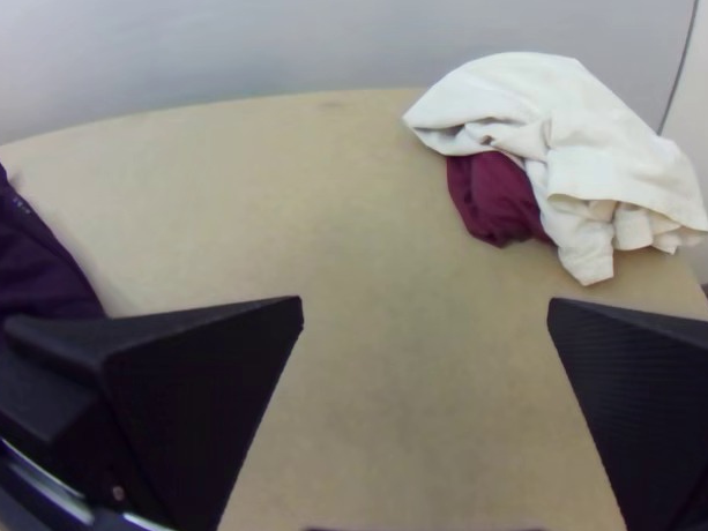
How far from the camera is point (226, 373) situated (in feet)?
0.252

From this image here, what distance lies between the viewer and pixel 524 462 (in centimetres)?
18.3

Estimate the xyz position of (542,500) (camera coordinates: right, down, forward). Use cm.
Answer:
(9.0, 13.0, 16.7)

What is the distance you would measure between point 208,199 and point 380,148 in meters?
0.177

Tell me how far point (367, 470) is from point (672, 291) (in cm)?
25.1

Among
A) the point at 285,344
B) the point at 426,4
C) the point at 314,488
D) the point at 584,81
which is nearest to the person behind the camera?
the point at 285,344

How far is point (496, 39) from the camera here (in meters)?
0.510

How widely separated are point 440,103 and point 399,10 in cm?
26.9

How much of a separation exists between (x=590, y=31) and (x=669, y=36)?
17.2cm

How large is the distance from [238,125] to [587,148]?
1.248 ft

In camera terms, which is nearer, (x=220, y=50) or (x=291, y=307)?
(x=291, y=307)

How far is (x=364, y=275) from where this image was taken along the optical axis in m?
0.281

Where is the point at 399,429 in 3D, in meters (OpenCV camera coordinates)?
(0.021, 0.092, 0.207)

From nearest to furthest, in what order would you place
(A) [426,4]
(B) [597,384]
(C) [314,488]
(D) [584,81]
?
(B) [597,384] < (C) [314,488] < (D) [584,81] < (A) [426,4]

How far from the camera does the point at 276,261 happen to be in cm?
29.8

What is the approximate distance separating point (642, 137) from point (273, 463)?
339mm

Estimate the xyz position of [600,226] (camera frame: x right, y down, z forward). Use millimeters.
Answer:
(165, -22, 231)

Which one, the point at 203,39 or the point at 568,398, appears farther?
the point at 203,39

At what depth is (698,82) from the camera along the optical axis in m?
0.481

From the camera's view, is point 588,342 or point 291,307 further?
point 291,307

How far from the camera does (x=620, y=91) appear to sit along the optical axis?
54.4cm

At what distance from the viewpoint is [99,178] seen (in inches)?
15.99

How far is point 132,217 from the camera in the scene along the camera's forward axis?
352mm
